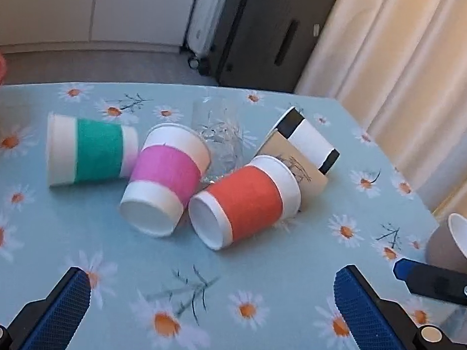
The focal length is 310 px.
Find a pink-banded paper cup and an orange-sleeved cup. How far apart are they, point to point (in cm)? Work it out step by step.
Pink-banded paper cup: pixel (173, 160), depth ≈ 27.8 cm
Orange-sleeved cup: pixel (259, 194), depth ≈ 28.0 cm
Offset in the image plane ≈ 8.4 cm
Depth offset = 28.0 - 27.8 = 0.2 cm
Total distance = sqrt(offset in the image plane^2 + depth offset^2) = sqrt(8.4^2 + 0.2^2) = 8.4 cm
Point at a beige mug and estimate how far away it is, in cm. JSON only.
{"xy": [456, 246], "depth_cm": 30.6}
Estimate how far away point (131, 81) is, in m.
1.296
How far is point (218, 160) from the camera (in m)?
0.326
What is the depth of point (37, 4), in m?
1.110
